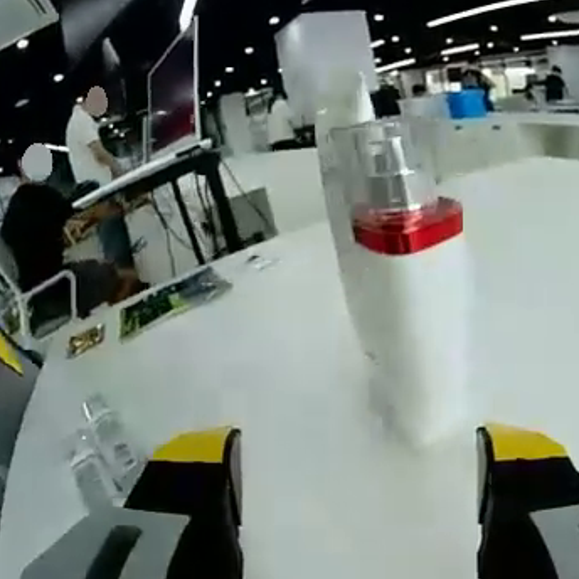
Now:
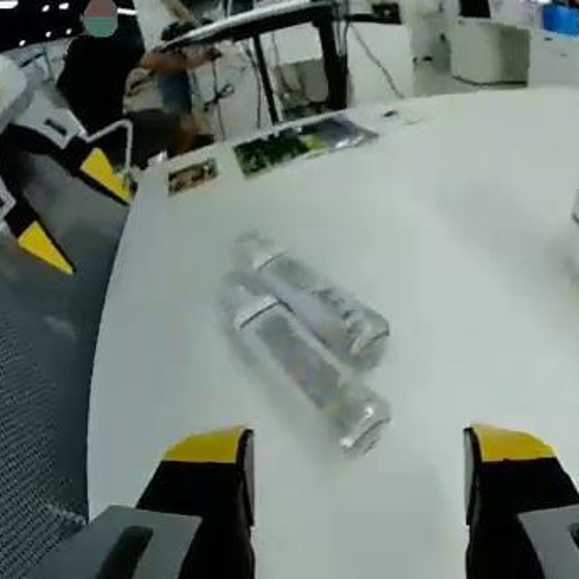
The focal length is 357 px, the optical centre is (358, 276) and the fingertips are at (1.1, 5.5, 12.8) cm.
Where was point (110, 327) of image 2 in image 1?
[18, 471]
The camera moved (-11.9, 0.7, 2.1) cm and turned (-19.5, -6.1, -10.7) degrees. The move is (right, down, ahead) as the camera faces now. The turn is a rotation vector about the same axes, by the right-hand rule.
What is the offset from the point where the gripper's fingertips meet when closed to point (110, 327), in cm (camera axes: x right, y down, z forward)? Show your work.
Same point in image 1: (18, 471)
Lens distortion: too large to triangulate
Estimated depth ≈ 21.3 cm
Right of the camera ≈ -18.2 cm
Down from the camera ≈ 3.7 cm
From the fingertips = (right, down, depth) - fingertips = (-18.2, 3.7, 21.3) - (1.1, 5.5, 12.8) = (-19.3, -1.8, 8.5) cm
Between the fingers? no
